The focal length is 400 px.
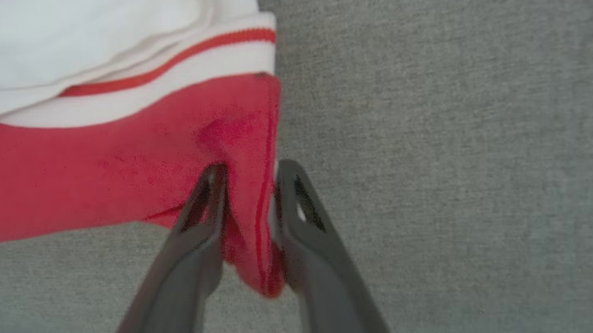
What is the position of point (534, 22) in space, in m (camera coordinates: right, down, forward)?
(0.065, -0.040, 0.118)

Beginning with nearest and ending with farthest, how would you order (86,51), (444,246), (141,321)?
(141,321)
(86,51)
(444,246)

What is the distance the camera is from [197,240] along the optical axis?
76 mm

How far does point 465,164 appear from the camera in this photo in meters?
0.128

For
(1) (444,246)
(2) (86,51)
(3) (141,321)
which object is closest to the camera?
(3) (141,321)

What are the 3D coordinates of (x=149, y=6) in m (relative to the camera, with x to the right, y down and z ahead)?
(-0.041, -0.045, 0.105)

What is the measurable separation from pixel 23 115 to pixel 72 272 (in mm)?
71

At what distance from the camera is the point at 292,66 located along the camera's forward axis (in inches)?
5.01

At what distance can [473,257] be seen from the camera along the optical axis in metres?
0.135

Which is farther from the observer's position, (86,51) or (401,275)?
(401,275)

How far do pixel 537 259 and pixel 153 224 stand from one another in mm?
126

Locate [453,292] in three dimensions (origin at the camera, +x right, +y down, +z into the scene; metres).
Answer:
(0.049, 0.040, 0.139)

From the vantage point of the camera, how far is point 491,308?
0.457 ft

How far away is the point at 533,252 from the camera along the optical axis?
132 mm

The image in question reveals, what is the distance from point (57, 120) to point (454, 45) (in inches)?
4.99

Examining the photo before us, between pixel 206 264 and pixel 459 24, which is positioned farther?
pixel 459 24

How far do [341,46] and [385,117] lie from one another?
0.026m

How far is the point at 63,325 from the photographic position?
172mm

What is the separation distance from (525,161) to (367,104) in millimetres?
47

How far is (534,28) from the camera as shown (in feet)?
0.388

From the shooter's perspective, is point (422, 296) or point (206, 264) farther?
point (422, 296)

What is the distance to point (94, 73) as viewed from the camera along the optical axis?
0.114 metres

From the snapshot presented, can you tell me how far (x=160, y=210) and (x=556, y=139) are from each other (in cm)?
11.9
